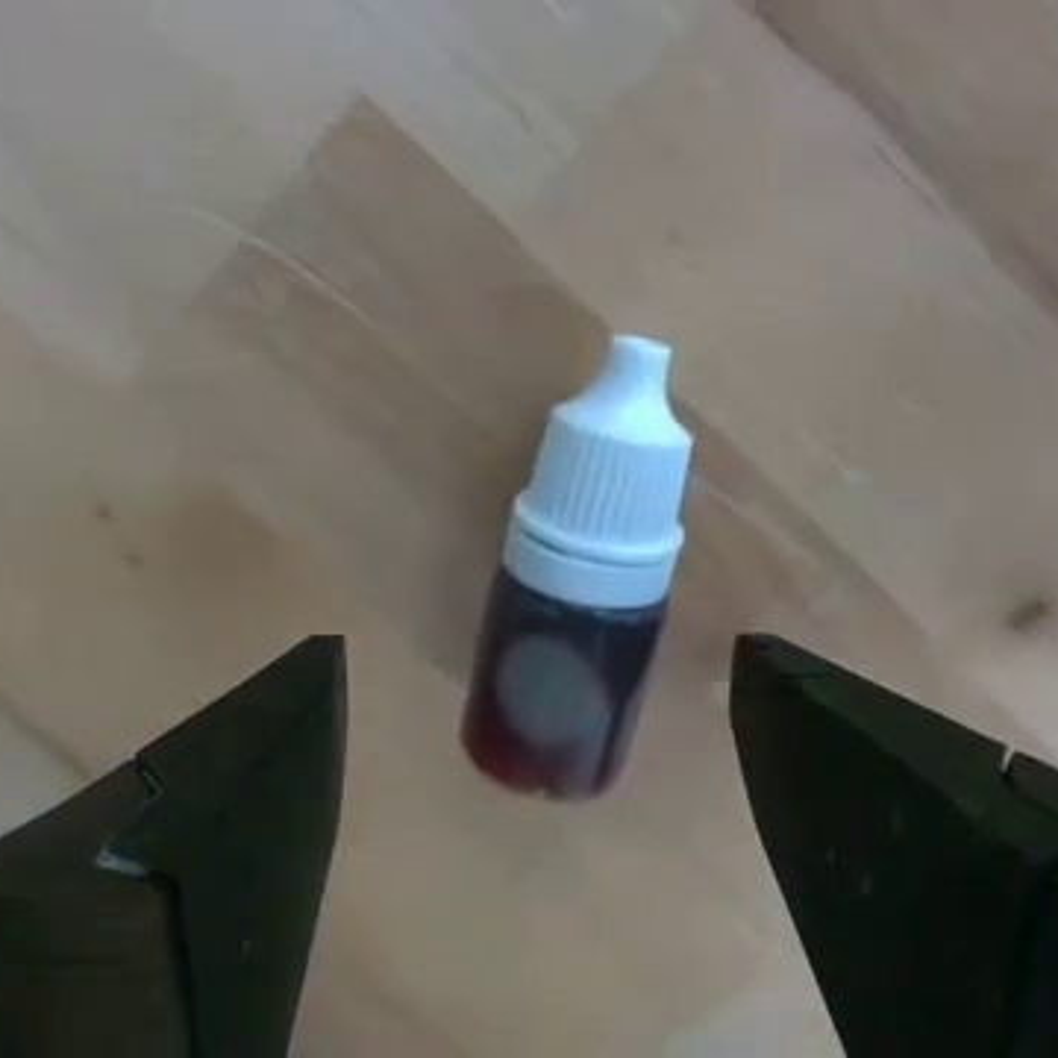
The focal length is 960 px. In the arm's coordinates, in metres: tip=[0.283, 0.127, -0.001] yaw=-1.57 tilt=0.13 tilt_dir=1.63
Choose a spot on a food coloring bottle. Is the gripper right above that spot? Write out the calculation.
Food coloring bottle: at (568, 630)
Going straight down, the gripper lands at: (558, 684)
Error right in the image ≈ 0.001 m
Error up in the image ≈ 0.012 m
Image right, in the arm's axes = (cos(yaw), sin(yaw)) = (cos(-1.57), sin(-1.57)) = (0.001, -1.000)
Image up, in the arm's axes = (-sin(yaw), cos(yaw)) = (1.000, 0.001)
Move = error right * image right + error up * image up = 0.001 * (0.001, -1.000) + 0.012 * (1.000, 0.001) = (0.012, -0.001) m
Target = tip + move = (0.283, 0.127) + (0.012, -0.001) = (0.295, 0.126) m
Length of the move = sqrt(0.012^2 + (-0.001)^2) = 0.012 m
Lined up (within 0.02 m)? 0.012 < 0.02, so yes
